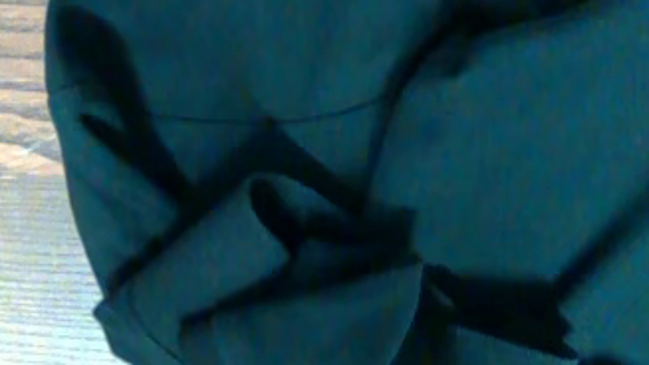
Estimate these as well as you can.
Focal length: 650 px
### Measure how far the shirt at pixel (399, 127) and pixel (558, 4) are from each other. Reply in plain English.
The distance from the shirt at pixel (399, 127) to pixel (558, 4) is 6.4 cm.

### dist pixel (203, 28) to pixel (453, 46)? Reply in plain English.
The 3D distance between pixel (203, 28) and pixel (453, 46) comes to 8.7 cm.

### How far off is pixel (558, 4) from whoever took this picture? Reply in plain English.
By my estimate, pixel (558, 4) is 22.2 cm from the camera.

